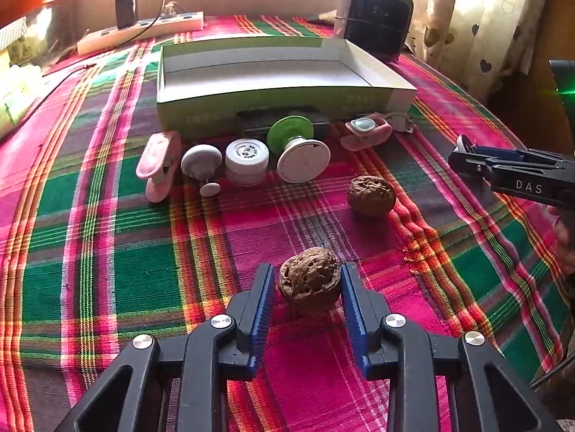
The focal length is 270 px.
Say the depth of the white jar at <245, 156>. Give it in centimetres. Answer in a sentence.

The white jar at <245, 156> is at a depth of 15.4 cm.

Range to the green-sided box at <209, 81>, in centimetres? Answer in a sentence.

The depth of the green-sided box at <209, 81> is 24.3 cm.

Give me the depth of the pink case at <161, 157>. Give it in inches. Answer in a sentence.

Along the camera's viewing axis, the pink case at <161, 157> is 5.4 in out.

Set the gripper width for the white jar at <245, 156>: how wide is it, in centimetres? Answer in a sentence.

The span of the white jar at <245, 156> from edge to edge is 2.5 cm.

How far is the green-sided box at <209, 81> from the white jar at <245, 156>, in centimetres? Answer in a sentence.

The green-sided box at <209, 81> and the white jar at <245, 156> sit about 14.6 cm from each other.

